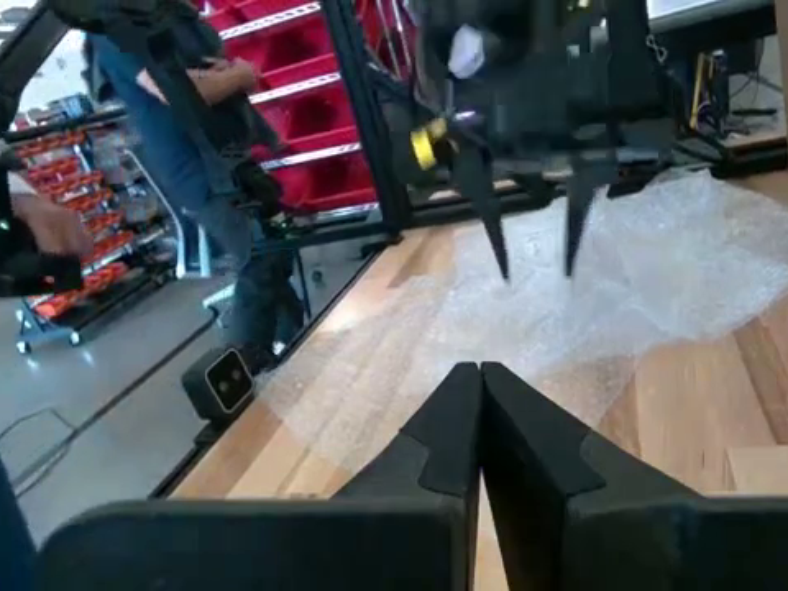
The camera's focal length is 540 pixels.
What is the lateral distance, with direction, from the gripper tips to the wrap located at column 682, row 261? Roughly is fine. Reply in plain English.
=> Measured left/right from the fingertips, the wrap located at column 682, row 261 sits 0.21 m to the right.
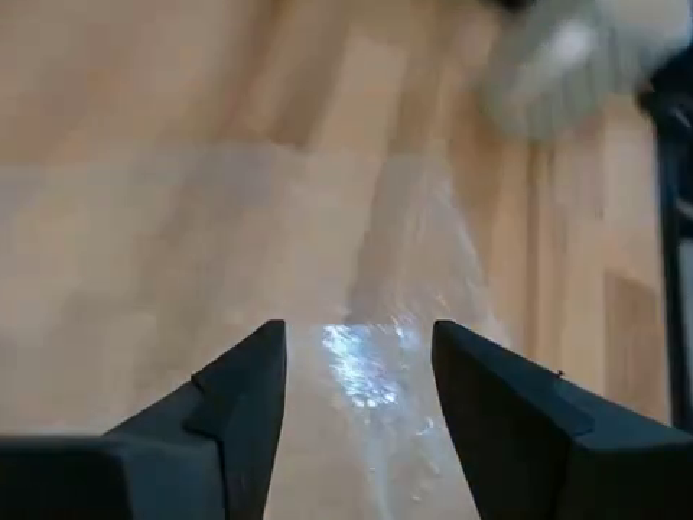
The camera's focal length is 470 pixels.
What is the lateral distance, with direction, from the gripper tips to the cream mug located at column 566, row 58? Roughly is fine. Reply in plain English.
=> Measured left/right from the fingertips, the cream mug located at column 566, row 58 sits 0.14 m to the right.
